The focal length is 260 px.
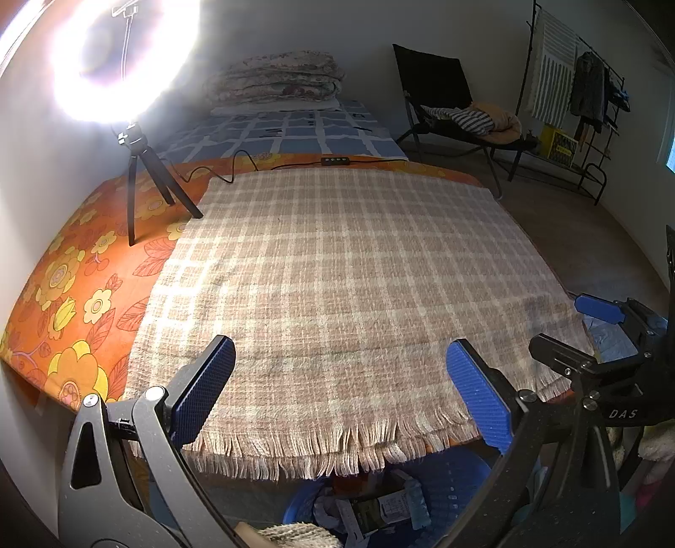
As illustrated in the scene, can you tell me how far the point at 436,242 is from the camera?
395mm

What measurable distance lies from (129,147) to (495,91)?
7.392ft

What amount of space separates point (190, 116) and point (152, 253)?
1169mm

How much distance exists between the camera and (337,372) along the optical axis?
24.1 cm

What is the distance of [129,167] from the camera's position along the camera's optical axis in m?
0.286

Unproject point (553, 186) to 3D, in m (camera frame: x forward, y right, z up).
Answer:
(1.650, 1.931, 0.723)

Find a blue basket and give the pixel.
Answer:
(447, 493)

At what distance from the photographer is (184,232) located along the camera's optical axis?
1.215 feet

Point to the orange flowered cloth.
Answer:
[76,295]

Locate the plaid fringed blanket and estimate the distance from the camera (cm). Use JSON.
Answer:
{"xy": [338, 274], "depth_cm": 33.0}

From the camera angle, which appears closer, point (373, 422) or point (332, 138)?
point (373, 422)

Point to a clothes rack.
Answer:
[531,57]

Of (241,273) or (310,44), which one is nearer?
(241,273)

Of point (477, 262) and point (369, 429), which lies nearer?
point (369, 429)

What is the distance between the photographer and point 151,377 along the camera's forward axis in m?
0.207

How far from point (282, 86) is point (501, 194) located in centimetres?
132.3

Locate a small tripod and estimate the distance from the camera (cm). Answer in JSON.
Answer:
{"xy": [131, 184], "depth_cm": 30.4}

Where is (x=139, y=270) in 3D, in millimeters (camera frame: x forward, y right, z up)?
(316, -306, -5)

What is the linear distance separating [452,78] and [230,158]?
1.657 m

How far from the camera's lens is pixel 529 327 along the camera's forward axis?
0.924 feet

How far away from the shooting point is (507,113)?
79.9 cm

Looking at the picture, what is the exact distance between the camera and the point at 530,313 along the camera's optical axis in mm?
297
